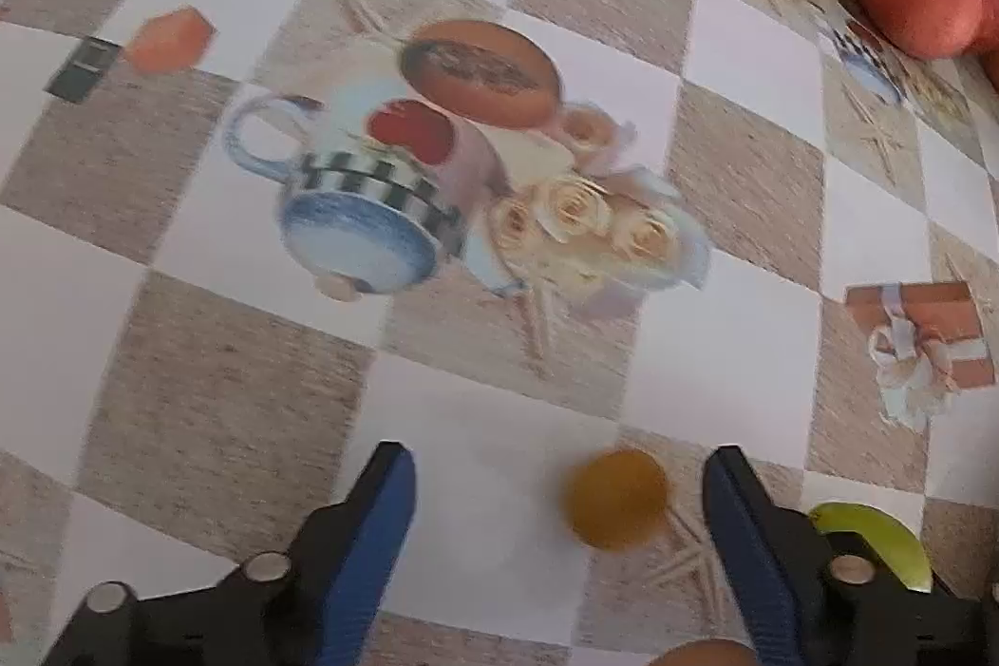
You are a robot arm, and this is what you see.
Please report the distance between the lens and the small round brown-yellow fruit at x=619, y=493.
A) 63 millimeters
B) 298 millimeters
C) 29 millimeters
D) 137 millimeters
D
would the small round brown-yellow fruit at x=619, y=493 be more than 10 millimeters across
A) Yes
B) No
A
